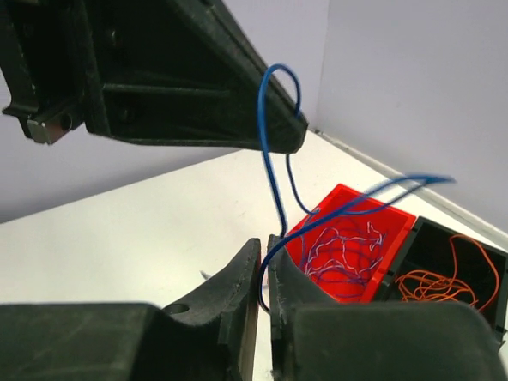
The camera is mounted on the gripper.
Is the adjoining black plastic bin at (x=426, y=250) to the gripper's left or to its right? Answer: right
